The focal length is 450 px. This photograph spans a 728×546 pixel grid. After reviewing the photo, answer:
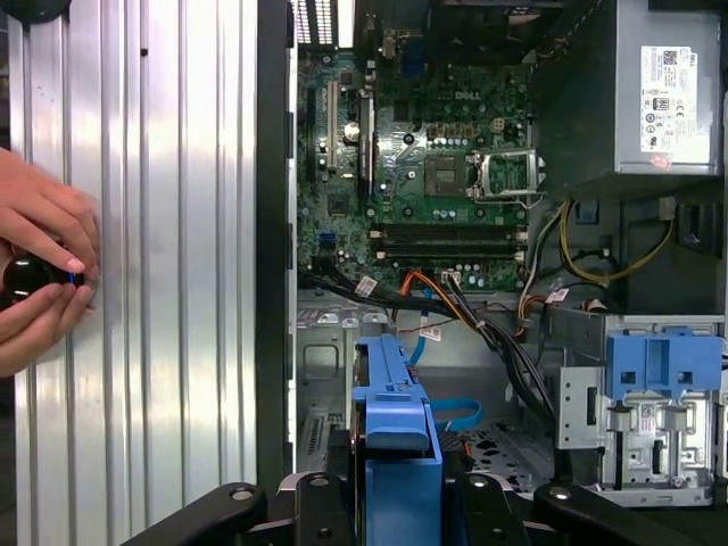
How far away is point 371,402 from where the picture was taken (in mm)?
144

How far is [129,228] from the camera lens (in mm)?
476

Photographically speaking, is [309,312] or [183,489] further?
[183,489]

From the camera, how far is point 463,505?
0.340 feet

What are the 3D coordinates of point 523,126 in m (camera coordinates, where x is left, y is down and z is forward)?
(-0.169, -0.160, 0.470)

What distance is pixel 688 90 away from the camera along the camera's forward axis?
330 mm

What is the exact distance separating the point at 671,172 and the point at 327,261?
280 millimetres

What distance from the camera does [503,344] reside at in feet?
1.340

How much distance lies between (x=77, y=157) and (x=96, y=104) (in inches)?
2.35

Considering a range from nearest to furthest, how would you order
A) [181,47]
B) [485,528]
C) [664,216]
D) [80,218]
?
1. [485,528]
2. [664,216]
3. [80,218]
4. [181,47]

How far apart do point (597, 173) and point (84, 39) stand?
521mm

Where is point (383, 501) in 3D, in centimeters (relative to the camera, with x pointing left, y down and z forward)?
(-0.6, 6.1, 12.4)

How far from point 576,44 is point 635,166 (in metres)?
0.133

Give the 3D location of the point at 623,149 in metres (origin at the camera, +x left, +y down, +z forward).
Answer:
(-0.194, -0.096, 0.330)

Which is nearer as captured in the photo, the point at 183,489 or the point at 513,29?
the point at 513,29

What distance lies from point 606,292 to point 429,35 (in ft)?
1.001

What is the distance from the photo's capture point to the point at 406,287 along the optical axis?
1.407 ft

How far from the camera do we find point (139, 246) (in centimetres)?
47.7

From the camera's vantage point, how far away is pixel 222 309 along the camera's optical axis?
48.0 cm

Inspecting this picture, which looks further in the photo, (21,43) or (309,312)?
(21,43)

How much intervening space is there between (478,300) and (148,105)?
1.336ft

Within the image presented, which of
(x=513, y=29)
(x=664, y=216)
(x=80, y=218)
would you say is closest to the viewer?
(x=513, y=29)

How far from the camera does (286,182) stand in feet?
1.007
